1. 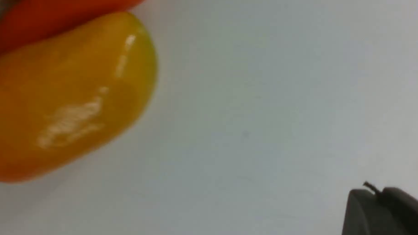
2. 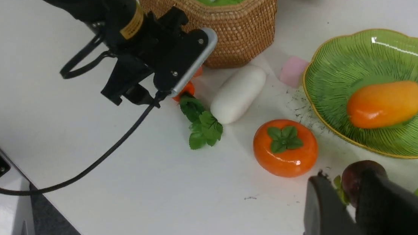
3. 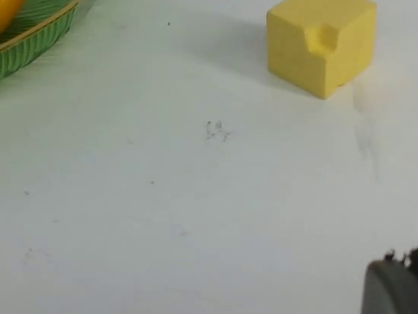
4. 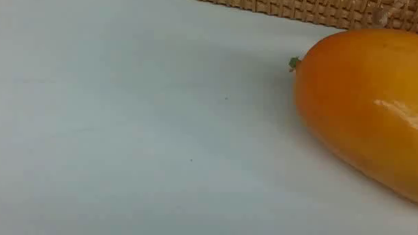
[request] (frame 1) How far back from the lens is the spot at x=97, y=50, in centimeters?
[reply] 21.0
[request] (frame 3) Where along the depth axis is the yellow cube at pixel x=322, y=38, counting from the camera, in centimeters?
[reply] 31.0
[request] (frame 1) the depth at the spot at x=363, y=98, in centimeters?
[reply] 26.9
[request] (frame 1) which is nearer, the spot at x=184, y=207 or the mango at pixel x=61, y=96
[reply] mango at pixel x=61, y=96
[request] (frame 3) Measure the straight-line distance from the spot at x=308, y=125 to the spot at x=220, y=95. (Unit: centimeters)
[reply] 4.6
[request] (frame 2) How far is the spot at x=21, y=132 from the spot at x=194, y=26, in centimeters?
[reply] 34.2
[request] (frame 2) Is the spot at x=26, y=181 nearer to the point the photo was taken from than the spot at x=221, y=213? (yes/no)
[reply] No.
